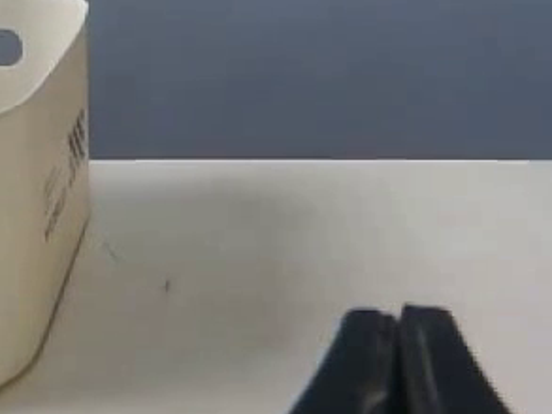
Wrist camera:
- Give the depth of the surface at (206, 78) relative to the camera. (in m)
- About 0.995 m
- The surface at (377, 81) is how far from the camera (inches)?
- About 39.1 in
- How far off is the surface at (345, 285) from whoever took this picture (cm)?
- About 55.0 cm
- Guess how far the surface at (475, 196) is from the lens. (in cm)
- About 64.7 cm
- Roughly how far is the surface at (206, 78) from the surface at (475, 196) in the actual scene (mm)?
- About 429 mm
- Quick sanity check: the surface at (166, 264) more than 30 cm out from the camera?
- Yes
